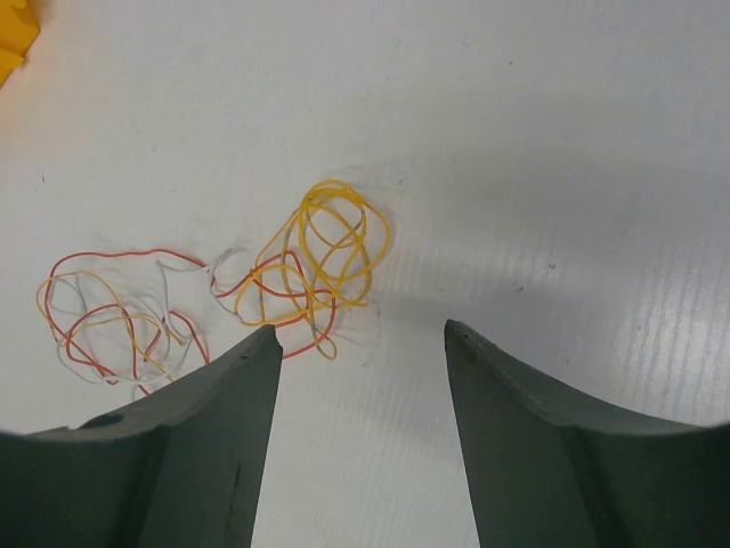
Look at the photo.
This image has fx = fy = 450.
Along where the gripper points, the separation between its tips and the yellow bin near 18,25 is 0.297 m.
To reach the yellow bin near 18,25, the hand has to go left.
